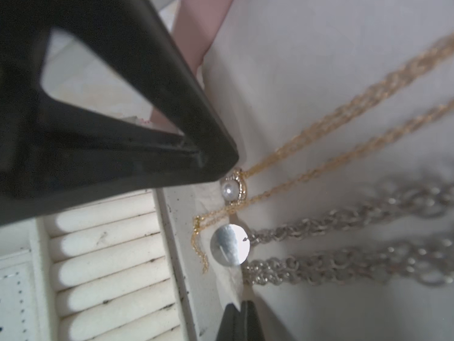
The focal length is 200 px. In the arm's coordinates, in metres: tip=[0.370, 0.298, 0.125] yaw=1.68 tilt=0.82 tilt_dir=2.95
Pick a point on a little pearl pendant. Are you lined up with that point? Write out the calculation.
Little pearl pendant: pixel (234, 188)
Spot straight below the gripper: (224, 298)
Error right in the image ≈ -0.006 m, after correcting for the viewing angle (in raw pixels, the point is right of the landing spot)
Error up in the image ≈ 0.049 m
Image right, in the arm's axes = (cos(yaw), sin(yaw)) = (cos(1.68), sin(1.68)) = (-0.109, 0.994)
Image up, in the arm's axes = (-sin(yaw), cos(yaw)) = (-0.994, -0.109)
Move = error right * image right + error up * image up = -0.006 * (-0.109, 0.994) + 0.049 * (-0.994, -0.109) = (-0.048, -0.011) m
Target = tip + move = (0.370, 0.298) + (-0.048, -0.011) = (0.322, 0.287) m
Length of the move = sqrt((-0.048)^2 + (-0.011)^2) = 0.049 m
Lined up (within 0.02 m)? 0.049 >= 0.02, so no
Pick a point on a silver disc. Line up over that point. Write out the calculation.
Silver disc: pixel (229, 246)
Spot straight below the gripper: (224, 298)
Error right in the image ≈ -0.006 m, after correcting for the viewing angle (in raw pixels, the point is right of the landing spot)
Error up in the image ≈ 0.025 m
Image right, in the arm's axes = (cos(yaw), sin(yaw)) = (cos(1.68), sin(1.68)) = (-0.109, 0.994)
Image up, in the arm's axes = (-sin(yaw), cos(yaw)) = (-0.994, -0.109)
Move = error right * image right + error up * image up = -0.006 * (-0.109, 0.994) + 0.025 * (-0.994, -0.109) = (-0.024, -0.009) m
Target = tip + move = (0.370, 0.298) + (-0.024, -0.009) = (0.346, 0.289) m
Length of the move = sqrt((-0.024)^2 + (-0.009)^2) = 0.026 m
Lined up before the move (within 0.02 m)? 0.026 >= 0.02, so no
